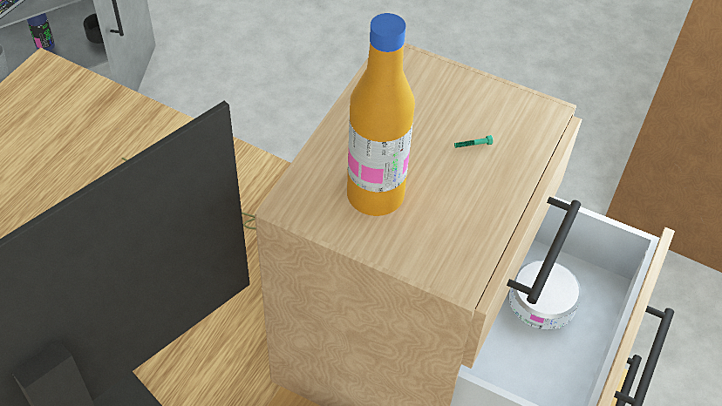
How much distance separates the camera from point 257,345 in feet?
4.170

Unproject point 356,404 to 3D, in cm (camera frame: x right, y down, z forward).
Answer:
(-0.6, 25.3, 116.4)

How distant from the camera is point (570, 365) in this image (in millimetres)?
1122

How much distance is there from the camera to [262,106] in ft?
9.282

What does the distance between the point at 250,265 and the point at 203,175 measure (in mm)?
405

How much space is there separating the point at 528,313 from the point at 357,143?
15.01 inches

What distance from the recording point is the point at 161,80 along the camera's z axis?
2882mm

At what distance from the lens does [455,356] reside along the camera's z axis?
0.960 meters

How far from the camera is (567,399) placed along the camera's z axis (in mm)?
1095

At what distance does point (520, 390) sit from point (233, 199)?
0.406 m

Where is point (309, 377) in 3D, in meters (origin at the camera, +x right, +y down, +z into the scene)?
(-0.065, 0.220, 1.172)

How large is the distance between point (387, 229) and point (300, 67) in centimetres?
206.1

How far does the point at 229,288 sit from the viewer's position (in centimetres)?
115.3

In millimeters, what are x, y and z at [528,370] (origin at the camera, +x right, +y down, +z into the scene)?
(201, 201, 1116)

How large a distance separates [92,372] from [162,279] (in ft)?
0.443

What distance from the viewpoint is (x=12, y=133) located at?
148.7cm

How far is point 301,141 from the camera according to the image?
2.749 meters

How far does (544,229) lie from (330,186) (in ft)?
1.190
